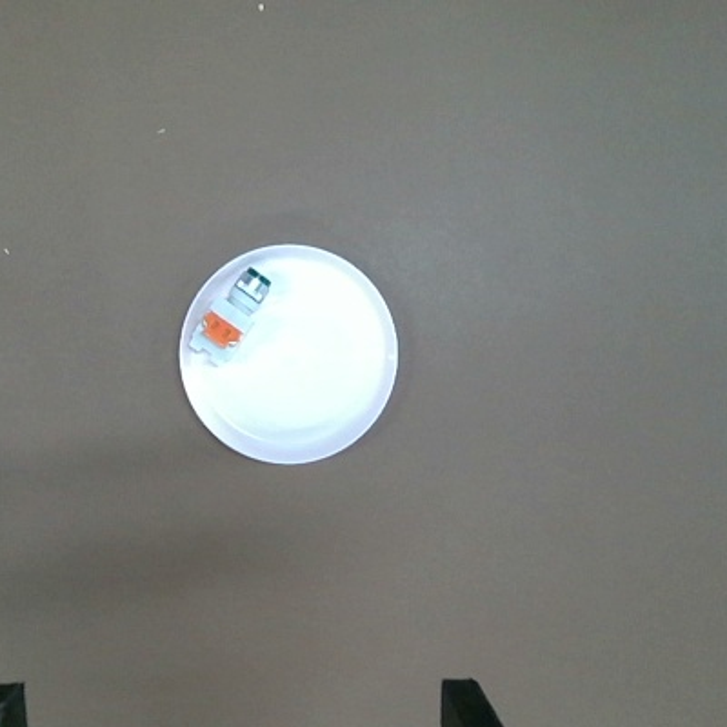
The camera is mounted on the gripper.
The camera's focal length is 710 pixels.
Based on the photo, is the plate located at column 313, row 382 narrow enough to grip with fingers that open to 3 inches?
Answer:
no
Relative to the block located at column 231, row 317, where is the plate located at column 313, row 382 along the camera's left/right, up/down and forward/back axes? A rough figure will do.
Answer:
right 3 inches, down 2 inches and forward 1 inch
